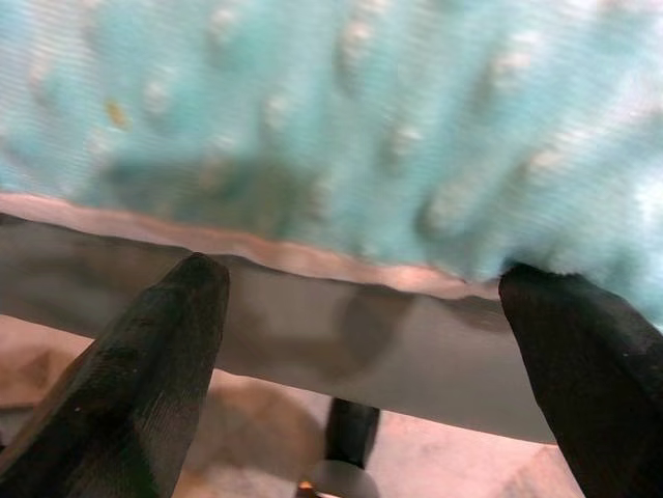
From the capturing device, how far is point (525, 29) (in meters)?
0.07

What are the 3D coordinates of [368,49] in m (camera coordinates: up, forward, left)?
(0.035, 0.075, -0.006)

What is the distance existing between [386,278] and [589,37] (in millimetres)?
63

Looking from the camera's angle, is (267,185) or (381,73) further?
(267,185)

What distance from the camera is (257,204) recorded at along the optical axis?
105 millimetres

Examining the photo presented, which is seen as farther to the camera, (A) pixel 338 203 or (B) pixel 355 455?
(B) pixel 355 455

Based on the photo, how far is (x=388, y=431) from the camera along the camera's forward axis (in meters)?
0.58

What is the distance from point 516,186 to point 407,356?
12.0cm

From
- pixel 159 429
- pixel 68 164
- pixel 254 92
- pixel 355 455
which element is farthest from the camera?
pixel 355 455

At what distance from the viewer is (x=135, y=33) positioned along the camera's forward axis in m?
0.09

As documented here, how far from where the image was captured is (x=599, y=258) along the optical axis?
0.256 ft

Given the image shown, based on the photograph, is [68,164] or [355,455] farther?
[355,455]

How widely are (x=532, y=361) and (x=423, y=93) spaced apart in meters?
0.06

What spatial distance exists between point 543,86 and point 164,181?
0.285 ft

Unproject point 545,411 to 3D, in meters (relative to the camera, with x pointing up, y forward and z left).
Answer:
(-0.033, 0.082, -0.041)

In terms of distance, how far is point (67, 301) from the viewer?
0.20m

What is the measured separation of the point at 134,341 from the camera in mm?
65

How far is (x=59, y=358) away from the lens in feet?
2.20

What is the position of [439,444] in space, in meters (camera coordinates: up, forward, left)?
(-0.275, 0.581, -0.147)

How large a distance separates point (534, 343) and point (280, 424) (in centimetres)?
59.0

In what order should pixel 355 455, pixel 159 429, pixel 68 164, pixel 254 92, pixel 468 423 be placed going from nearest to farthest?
pixel 159 429
pixel 254 92
pixel 68 164
pixel 468 423
pixel 355 455

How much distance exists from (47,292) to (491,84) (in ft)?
0.72

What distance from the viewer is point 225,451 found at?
62.0cm
